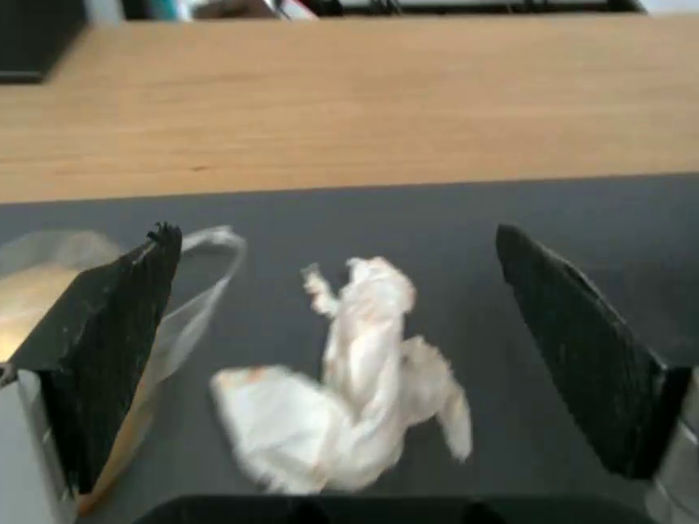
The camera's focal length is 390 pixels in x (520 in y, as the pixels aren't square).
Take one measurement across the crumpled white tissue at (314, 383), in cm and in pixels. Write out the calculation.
Physical size ≈ 10.3 cm
Edges: (217, 410), (438, 349)
Size in pixels = √((438 - 217)² + (410 - 349)²) = 229 px
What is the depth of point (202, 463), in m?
0.161
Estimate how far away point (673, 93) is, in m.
0.385
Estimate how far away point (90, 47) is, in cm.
40.5
